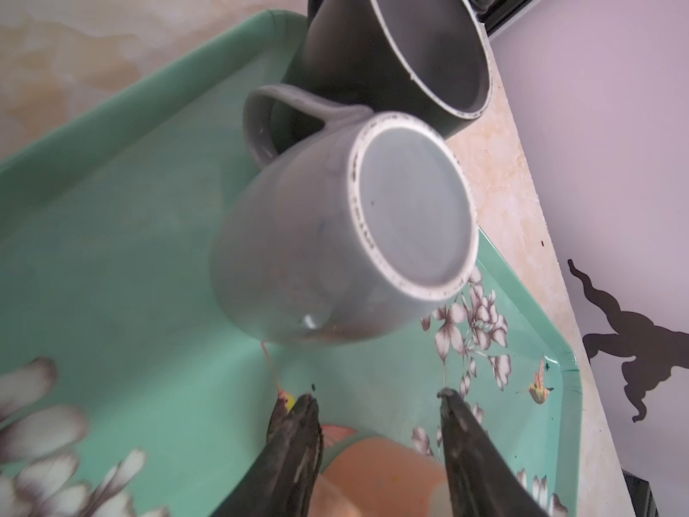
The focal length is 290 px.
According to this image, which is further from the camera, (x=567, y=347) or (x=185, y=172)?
(x=567, y=347)

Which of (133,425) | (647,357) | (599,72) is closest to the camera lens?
(133,425)

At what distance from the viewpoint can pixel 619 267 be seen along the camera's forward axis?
0.378 metres

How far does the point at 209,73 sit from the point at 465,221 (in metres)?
0.147

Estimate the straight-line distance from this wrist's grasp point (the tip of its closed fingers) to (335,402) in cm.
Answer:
8.1

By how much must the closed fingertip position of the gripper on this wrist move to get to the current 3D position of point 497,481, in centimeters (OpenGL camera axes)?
(2.3, 0.2, 3.5)

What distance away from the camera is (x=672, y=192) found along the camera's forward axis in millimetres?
313

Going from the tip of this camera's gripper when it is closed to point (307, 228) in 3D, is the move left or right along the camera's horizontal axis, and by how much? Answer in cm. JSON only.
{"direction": "left", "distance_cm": 2.0}

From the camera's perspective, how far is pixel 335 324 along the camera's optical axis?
0.090m

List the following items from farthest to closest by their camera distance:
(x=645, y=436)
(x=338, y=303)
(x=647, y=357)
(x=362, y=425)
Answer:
(x=645, y=436) → (x=647, y=357) → (x=362, y=425) → (x=338, y=303)

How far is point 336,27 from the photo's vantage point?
0.112 metres

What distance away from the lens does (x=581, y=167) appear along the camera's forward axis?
381 mm

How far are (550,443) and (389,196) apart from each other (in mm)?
346

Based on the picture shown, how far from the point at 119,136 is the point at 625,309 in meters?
0.582

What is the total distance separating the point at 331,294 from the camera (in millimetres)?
83

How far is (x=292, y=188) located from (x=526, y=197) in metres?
0.371

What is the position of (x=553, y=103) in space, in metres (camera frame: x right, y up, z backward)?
(0.311, 0.215, -0.387)

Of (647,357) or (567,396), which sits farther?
(647,357)

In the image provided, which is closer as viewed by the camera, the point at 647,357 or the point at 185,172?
the point at 185,172

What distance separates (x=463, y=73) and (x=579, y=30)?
395 millimetres

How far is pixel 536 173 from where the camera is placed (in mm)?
429

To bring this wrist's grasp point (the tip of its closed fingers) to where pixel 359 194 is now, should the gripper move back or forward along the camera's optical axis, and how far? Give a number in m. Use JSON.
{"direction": "back", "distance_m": 0.024}

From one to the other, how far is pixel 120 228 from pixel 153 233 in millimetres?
11

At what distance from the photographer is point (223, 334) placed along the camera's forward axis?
14.6 centimetres

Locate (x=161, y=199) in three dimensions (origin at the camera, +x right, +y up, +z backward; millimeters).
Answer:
(-82, 25, -141)

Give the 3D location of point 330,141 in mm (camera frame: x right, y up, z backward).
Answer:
(-4, 32, -83)

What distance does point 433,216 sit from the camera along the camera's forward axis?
0.291 ft
